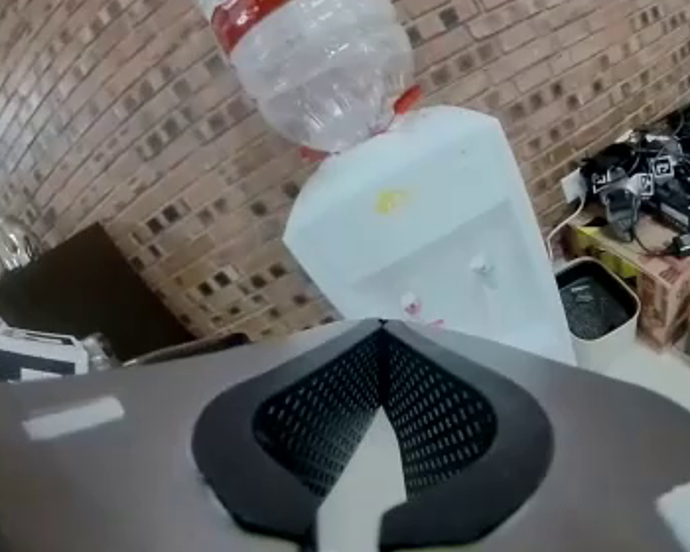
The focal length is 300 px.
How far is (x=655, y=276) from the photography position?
0.47 m

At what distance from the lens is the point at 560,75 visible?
538 millimetres

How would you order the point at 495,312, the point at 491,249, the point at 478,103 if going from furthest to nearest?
1. the point at 478,103
2. the point at 495,312
3. the point at 491,249

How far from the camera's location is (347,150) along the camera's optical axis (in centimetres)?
38.6

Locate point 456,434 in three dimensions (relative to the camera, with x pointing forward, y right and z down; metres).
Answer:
(0.080, 0.029, 0.046)

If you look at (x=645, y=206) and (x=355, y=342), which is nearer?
(x=355, y=342)

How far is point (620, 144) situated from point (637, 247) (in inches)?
10.46

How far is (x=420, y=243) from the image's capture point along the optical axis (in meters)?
0.35

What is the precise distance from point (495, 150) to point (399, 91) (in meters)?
0.14

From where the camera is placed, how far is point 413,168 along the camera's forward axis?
295 millimetres

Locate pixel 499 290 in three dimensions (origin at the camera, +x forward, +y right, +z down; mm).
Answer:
(405, 220, 30)

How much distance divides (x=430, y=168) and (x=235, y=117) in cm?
55.2

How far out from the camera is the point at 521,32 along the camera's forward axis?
1.589 ft

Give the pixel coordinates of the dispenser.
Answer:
(428, 233)

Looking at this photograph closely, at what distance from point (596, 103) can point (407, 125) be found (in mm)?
731

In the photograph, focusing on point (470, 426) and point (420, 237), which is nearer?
point (470, 426)

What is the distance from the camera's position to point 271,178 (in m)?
0.71

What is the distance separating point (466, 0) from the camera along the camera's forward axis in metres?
0.45
